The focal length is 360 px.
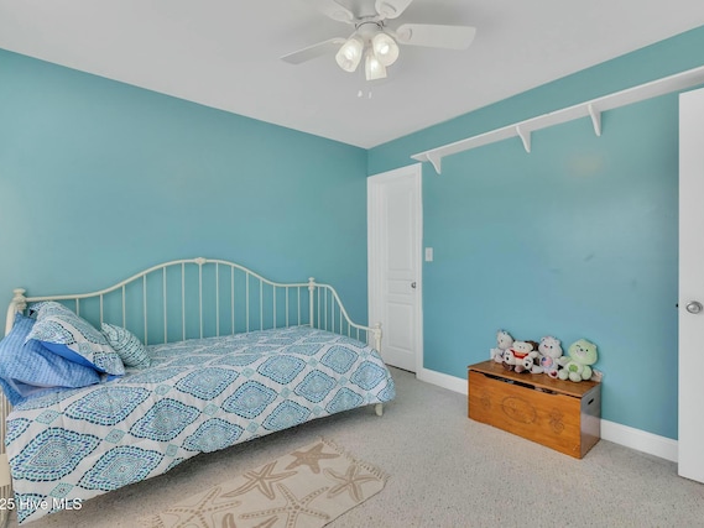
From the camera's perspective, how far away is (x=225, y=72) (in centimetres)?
237

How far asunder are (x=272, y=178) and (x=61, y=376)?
2.13 metres

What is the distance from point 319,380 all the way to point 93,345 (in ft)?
3.99

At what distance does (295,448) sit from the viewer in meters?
2.20

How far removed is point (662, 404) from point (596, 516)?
0.90 metres

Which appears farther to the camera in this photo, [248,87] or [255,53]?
[248,87]

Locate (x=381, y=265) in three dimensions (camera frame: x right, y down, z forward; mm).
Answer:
(329, 13, 3922)

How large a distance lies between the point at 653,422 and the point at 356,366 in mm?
1790

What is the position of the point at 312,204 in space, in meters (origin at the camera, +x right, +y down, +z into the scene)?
(-0.38, -0.58, 3.54)

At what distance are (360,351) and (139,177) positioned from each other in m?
1.99

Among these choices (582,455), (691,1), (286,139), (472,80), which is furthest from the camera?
(286,139)

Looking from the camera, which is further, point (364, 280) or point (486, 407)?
point (364, 280)

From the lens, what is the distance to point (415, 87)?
98.8 inches

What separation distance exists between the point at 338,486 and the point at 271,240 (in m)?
2.08

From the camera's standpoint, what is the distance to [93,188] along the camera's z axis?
2.44 metres

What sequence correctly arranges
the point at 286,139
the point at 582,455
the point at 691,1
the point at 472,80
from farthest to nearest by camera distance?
the point at 286,139, the point at 472,80, the point at 582,455, the point at 691,1

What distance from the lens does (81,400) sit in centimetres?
161

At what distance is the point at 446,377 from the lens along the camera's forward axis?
3.19 m

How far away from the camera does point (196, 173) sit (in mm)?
2846

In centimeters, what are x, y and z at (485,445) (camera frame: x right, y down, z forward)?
(82, 111, 217)

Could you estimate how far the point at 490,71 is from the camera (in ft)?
7.51

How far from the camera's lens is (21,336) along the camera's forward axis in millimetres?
1713

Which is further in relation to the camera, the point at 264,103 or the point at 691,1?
the point at 264,103
